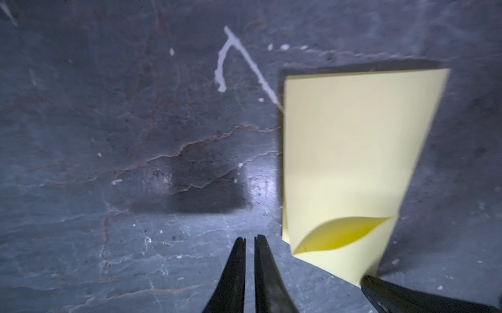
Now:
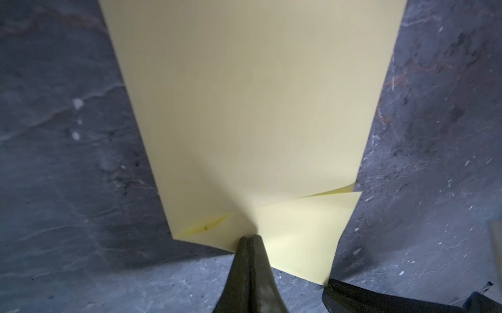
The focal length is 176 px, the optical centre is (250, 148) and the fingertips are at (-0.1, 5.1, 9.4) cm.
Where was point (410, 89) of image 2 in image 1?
[434, 138]
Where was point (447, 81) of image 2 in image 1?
[467, 130]
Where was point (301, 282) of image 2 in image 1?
[347, 283]
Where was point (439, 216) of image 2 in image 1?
[475, 235]
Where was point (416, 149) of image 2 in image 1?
[444, 180]
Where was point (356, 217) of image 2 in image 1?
[394, 232]
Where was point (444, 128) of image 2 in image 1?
[470, 163]
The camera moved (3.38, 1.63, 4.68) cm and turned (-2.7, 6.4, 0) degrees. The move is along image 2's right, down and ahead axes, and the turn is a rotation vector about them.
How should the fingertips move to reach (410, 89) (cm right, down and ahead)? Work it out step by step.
Same point in image 1: (434, 138)
Lens distortion: small
Corrected for the turn = (434, 138) rotated by (2.7, -6.4, 0) degrees = (398, 131)
Disparity in y = 131 - 89 = 42 px
Pixels from centre = 131 - 148 = -17 px
Depth = (focal length × move down - pixels from centre × move ahead) / disparity = (176 × 1.63 - (-17) × 4.68) / 42 = (286.88 - (-79.56)) / 42 = 366.44 / 42 = 8.7 cm
Right of the camera ≈ 8.0 cm
Down from the camera ≈ -2.7 cm
Offset = (right, down, depth) - fingertips = (8.0, -2.7, 8.7) - (-0.1, 5.1, 9.4) = (8.1, -7.8, -0.7) cm
Between the fingers? no
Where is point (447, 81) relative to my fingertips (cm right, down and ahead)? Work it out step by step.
Same point in image 1: (467, 130)
Lens distortion: small
Corrected for the turn = (467, 130) rotated by (2.7, -6.4, 0) degrees = (424, 124)
Disparity in y = 124 - 81 = 43 px
Pixels from centre = 124 - 148 = -24 px
Depth = (focal length × move down - pixels from centre × move ahead) / disparity = (176 × 1.63 - (-24) × 4.68) / 43 = (286.88 - (-112.32)) / 43 = 399.2 / 43 = 9.3 cm
Right of the camera ≈ 10.5 cm
Down from the camera ≈ -3.3 cm
Offset = (right, down, depth) - fingertips = (10.5, -3.3, 9.3) - (-0.1, 5.1, 9.4) = (10.6, -8.4, -0.1) cm
Between the fingers? no
